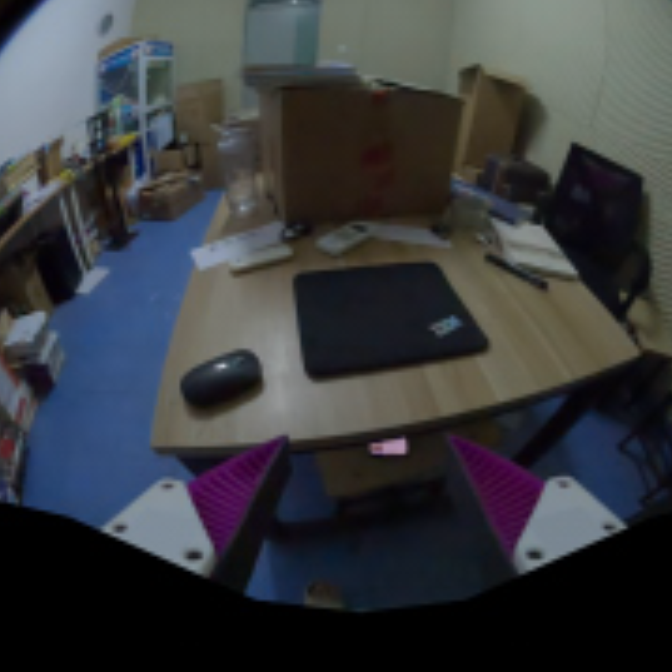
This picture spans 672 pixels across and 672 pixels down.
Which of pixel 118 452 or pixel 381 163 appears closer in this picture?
pixel 381 163

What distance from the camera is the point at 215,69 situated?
2582 millimetres

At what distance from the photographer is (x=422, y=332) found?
44.6 centimetres

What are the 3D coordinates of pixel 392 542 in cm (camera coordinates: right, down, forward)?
(15.3, 61.8, 82.5)

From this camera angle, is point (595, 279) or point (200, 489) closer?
point (200, 489)

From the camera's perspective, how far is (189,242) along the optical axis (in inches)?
84.93

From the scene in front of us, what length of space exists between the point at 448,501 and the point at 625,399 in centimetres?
101.2

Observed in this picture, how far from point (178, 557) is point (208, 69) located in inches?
165.79

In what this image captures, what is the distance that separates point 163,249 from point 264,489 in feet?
7.944

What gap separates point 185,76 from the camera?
2.563 m

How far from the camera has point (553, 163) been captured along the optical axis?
1619mm

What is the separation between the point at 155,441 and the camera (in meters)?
0.322

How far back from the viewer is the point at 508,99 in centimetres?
155.7

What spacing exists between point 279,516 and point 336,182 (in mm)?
925

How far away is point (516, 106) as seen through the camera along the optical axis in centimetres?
158.8

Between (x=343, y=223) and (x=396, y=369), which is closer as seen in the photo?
(x=396, y=369)

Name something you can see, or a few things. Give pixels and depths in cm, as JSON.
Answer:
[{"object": "large cardboard box", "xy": [358, 152], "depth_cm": 59.7}, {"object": "wooden table", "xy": [523, 373], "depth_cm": 39.6}, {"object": "black chair", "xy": [595, 215], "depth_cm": 110.8}, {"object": "dark grey mouse", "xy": [223, 377], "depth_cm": 36.1}, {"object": "book", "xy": [531, 253], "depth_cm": 60.8}]

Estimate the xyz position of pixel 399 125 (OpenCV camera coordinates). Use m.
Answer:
(0.126, -0.434, 0.570)
